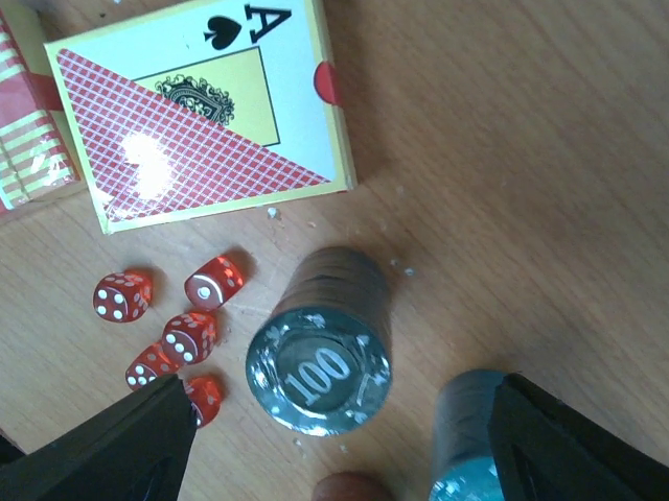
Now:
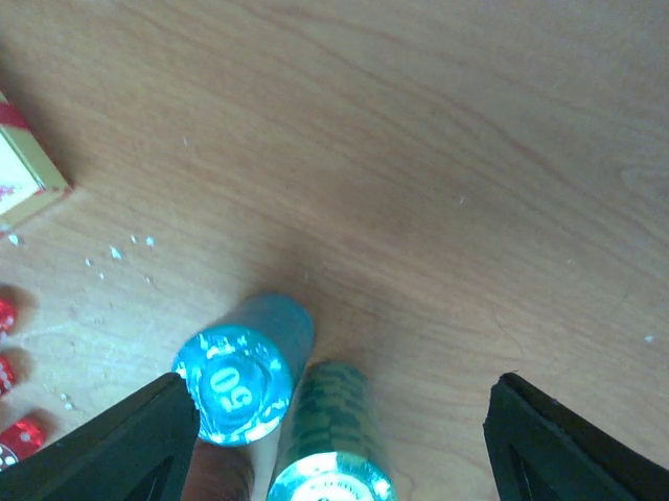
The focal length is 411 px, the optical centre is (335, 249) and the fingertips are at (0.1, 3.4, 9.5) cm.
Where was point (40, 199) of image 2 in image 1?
[322, 188]
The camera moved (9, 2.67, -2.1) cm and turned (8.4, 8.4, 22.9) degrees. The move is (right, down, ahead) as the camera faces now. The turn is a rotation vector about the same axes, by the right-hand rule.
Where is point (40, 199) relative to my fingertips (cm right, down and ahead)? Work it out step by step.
In image 1: (322, 188)
Lens distortion: small
With the camera's turn undone = (322, 188) rotated by (-8.4, -8.4, -22.9) degrees = (252, 269)
Disparity in x = 252 - 40 = 212 px
Pixels from centre = 252 - 335 = -83 px
Depth = (focal length * move right - pixels from centre * move ahead) / disparity = (411 * 9 - (-83) * (-2.1)) / 212 = (3699 - 174.3) / 212 = 3524.7 / 212 = 16.6 cm
Right of the camera ≈ -12.1 cm
Down from the camera ≈ -2.1 cm
Offset = (right, down, depth) - fingertips = (-12.1, -2.1, 16.6) - (0.1, 3.4, 9.5) = (-12.2, -5.5, 7.1) cm
Between the fingers? no
